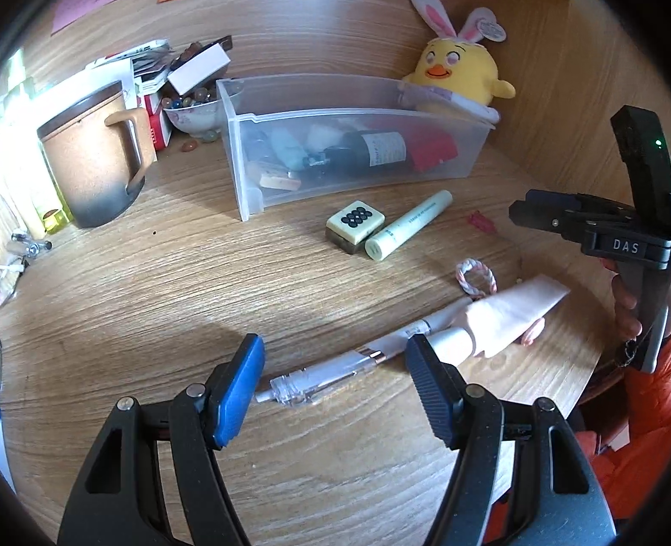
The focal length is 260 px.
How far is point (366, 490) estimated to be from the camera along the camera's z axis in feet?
0.28

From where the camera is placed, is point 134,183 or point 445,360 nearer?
point 445,360

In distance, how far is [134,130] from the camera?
0.12 meters

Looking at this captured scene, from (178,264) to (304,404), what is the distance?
0.387ft

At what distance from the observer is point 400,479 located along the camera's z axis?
0.291 ft

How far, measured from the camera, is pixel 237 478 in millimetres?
83

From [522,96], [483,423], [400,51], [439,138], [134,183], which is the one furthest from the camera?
[400,51]

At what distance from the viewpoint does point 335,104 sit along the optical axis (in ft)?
0.93

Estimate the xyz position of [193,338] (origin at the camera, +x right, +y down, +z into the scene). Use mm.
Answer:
(-75, 35, 122)

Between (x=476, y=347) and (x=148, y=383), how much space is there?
0.560 feet

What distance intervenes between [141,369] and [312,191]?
0.17 meters

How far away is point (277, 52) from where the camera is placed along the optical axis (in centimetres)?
27.5

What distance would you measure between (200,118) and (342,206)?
0.667ft

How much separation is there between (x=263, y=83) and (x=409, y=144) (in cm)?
17.6

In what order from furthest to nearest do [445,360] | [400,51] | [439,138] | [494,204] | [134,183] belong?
1. [400,51]
2. [494,204]
3. [439,138]
4. [134,183]
5. [445,360]

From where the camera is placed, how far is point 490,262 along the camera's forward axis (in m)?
0.18

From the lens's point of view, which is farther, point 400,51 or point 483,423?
point 400,51

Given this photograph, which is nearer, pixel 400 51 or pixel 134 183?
pixel 134 183

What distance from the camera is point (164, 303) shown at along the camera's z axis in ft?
0.43

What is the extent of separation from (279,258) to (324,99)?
0.23 meters

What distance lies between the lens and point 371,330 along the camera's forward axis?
0.451 feet

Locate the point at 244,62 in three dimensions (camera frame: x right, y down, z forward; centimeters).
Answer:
(-13.1, -30.0, 26.8)

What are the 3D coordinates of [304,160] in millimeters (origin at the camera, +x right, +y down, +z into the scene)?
(-21, -77, 167)
